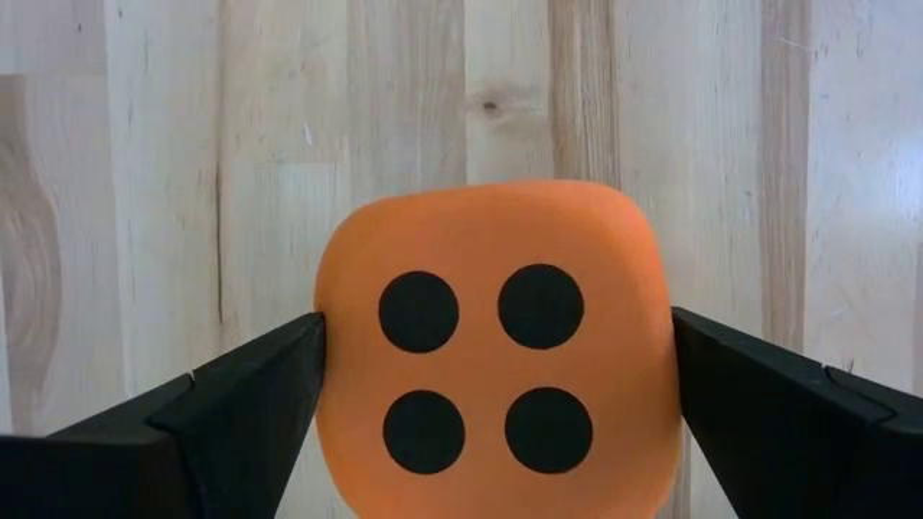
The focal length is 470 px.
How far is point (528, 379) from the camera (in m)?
0.091
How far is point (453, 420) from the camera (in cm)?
9.2
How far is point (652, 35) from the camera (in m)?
0.166
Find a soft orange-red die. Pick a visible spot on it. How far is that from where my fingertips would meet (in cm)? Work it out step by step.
Where the fingertips would meet: pixel (504, 336), depth ≈ 10.9 cm
Soft orange-red die: pixel (498, 408), depth ≈ 9.2 cm
Forward = object depth − fingertip depth = 9.2 − 10.9 = -1.7 cm
Right of the fingertips ≈ -0.3 cm
Down from the fingertips ≈ 1.1 cm
Total distance = √(forward² + right² + down²) = √((-1.7)² + (-0.3)² + 1.1²) = 2.0 cm
